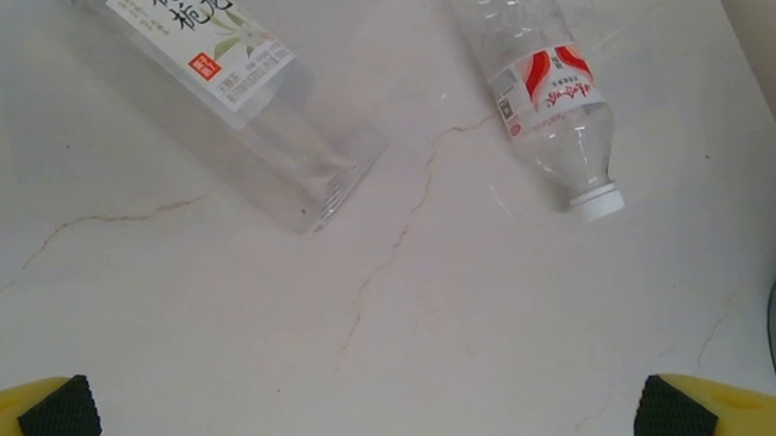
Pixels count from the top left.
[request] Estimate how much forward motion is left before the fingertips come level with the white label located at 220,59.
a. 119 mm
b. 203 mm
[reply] b
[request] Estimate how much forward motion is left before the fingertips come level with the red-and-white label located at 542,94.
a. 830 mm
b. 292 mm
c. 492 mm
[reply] b
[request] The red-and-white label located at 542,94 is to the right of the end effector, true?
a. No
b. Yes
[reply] b
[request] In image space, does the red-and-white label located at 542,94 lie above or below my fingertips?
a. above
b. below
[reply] a
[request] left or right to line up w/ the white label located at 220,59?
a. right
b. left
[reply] b
